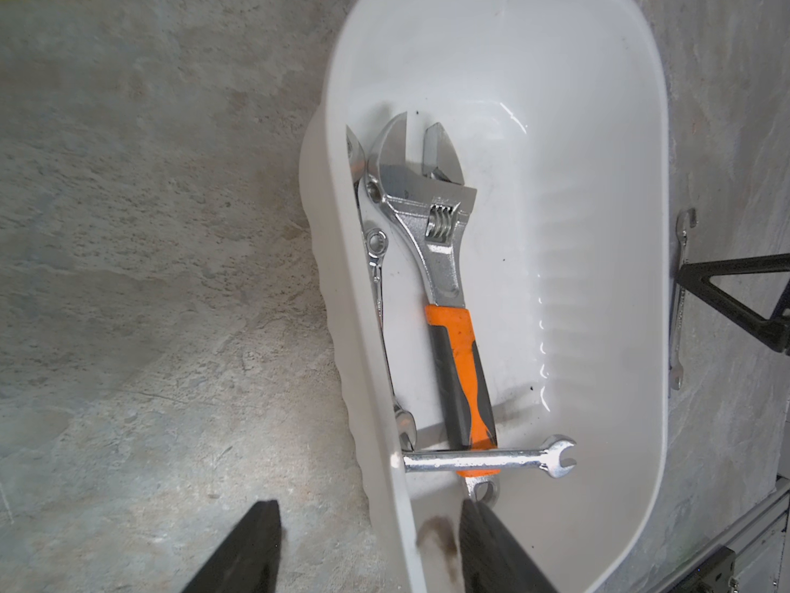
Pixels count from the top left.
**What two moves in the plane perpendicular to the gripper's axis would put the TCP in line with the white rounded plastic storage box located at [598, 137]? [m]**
Right: 0.103 m, up: 0.075 m

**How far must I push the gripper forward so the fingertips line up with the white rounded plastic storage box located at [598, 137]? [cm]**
12.0 cm

